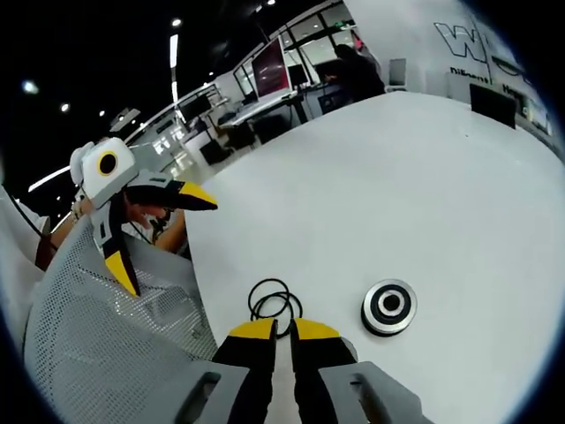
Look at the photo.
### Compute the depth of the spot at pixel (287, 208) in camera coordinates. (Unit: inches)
Roughly 10.2 in from the viewpoint.

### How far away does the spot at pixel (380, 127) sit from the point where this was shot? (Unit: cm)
Roughly 36.3 cm.

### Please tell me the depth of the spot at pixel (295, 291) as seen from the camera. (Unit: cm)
Around 16.6 cm.

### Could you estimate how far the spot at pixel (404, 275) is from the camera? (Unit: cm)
Looks like 13.5 cm.

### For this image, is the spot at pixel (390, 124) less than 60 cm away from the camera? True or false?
True.

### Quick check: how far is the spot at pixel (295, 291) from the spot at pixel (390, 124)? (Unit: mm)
Just about 449 mm.

